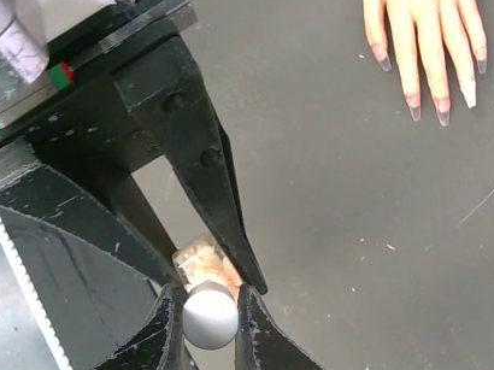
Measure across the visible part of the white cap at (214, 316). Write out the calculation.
Physical size: about 1.4 cm
Edges: (183, 316), (237, 316)
Size in pixels = 237 - 183 = 54 px
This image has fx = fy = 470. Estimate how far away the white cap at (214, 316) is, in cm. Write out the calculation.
Distance = focal length * physical size / size in pixels = 470 * 1.4 / 54 = 12.2 cm
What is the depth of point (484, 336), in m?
0.384
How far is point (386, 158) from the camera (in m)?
0.419
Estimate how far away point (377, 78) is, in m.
0.428
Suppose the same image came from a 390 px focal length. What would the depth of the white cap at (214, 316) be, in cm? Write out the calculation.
Distance = focal length * physical size / size in pixels = 390 * 1.4 / 54 = 10.1 cm
